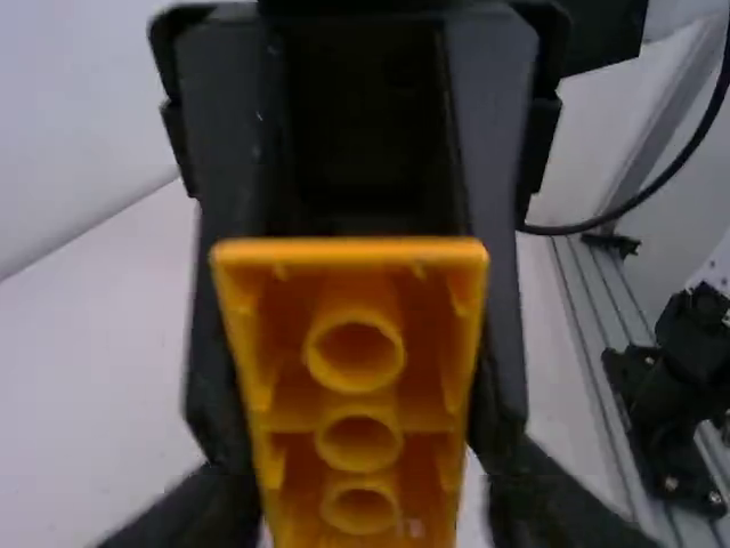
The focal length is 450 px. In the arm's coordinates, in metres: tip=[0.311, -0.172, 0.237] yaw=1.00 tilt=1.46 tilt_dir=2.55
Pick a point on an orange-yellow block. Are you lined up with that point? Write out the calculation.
Orange-yellow block: at (354, 331)
Spot straight below the gripper: (377, 440)
Offset right in the picture ≈ -0.010 m
Offset up in the picture ≈ -0.011 m, ignoring height (the point only appears above the landing spot because of the viewpoint)
Picture right, in the arm's axes = (cos(yaw), sin(yaw)) = (cos(1.00), sin(1.00)) = (0.540, 0.841)
Picture up, in the arm's axes = (-sin(yaw), cos(yaw)) = (-0.841, 0.540)
Move = offset right * picture right + offset up * picture up = -0.010 * (0.540, 0.841) + (-0.011) * (-0.841, 0.540) = (0.004, -0.014) m
Target = tip + move = (0.311, -0.172) + (0.004, -0.014) = (0.315, -0.186) m
Length of the move = sqrt(0.004^2 + (-0.014)^2) = 0.015 m
Lined up (within 0.02 m)? 0.015 < 0.02, so yes
